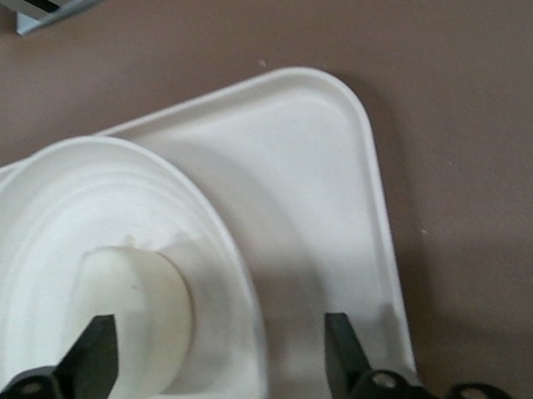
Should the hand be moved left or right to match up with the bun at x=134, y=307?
left
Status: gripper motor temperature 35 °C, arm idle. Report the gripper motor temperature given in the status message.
The gripper motor temperature is 35 °C.
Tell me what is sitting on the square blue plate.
The plate is round and white; a pale rounded item is on it.
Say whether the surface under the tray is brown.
Yes, it's brown.
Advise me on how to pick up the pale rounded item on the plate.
Grip it gently around its sides, in case it is soft, and lift it straight up off the plate.
